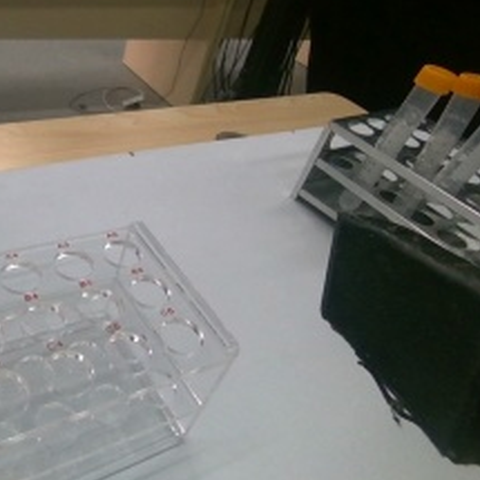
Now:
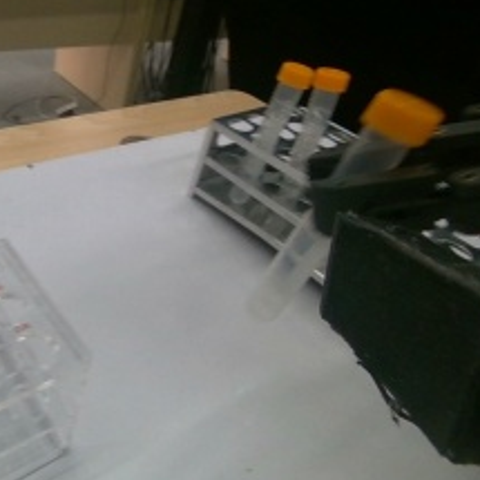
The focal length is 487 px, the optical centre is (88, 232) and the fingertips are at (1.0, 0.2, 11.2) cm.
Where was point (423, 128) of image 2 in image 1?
out of view
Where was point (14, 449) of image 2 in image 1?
[145, 432]
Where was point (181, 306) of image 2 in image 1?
[291, 308]
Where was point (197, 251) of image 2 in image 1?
[305, 253]
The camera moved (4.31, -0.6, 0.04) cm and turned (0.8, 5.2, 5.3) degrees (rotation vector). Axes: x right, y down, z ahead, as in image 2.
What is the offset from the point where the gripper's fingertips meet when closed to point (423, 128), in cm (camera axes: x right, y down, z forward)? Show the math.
Same point in image 1: out of view, so can't triangulate
Depth: about 15.6 cm
Right of the camera = (x - centre x) * depth / focal length = (423 - 88) * 15.6 / 487 = 10.7 cm
Down from the camera = (y - centre y) * depth / focal length = (128 - 232) * 15.6 / 487 = -3.3 cm
From the fingertips = (right, down, depth) - fingertips = (10.7, -3.3, 15.6) - (1.0, 0.2, 11.2) = (9.7, -3.5, 4.4) cm
Is that point where the fingertips would close? no
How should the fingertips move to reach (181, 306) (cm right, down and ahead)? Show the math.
Same point in image 1: (291, 308)
Lens distortion: small
Corrected for the turn = (291, 308) rotated by (-0.8, -5.2, -5.3) degrees = (247, 296)
Shift in x = 247 - 181 = 66 px
Pixels from centre = 247 - 88 = 159 px
Depth = (focal length * move right - pixels from centre * move ahead) / shift = (487 * 4.31 - 159 * 0.04) / 66 = (2098.97 - 6.36) / 66 = 2092.61 / 66 = 31.7 cm
Right of the camera = (x - centre x) * depth / focal length = (181 - 88) * 31.7 / 487 = 6.1 cm
Down from the camera = (y - centre y) * depth / focal length = (306 - 232) * 31.7 / 487 = 4.8 cm
From the fingertips = (right, down, depth) - fingertips = (6.1, 4.8, 31.7) - (1.0, 0.2, 11.2) = (5.1, 4.6, 20.5) cm
Is that point where the fingertips would close? no
